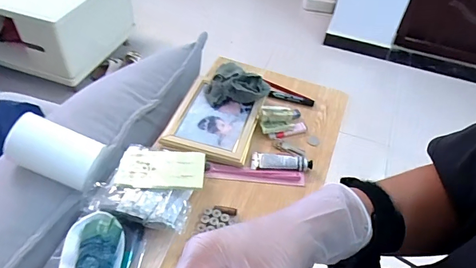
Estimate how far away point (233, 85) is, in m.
0.717
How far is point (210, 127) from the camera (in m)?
0.712
